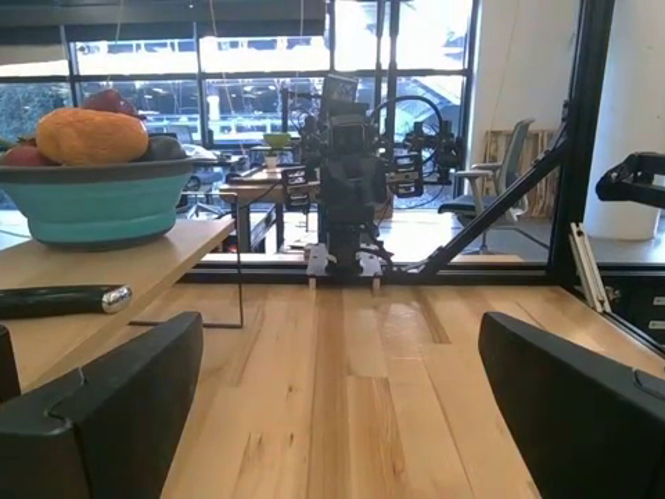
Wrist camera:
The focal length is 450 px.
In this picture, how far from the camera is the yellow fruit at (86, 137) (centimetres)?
37.3cm

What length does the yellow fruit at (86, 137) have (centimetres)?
9.1cm

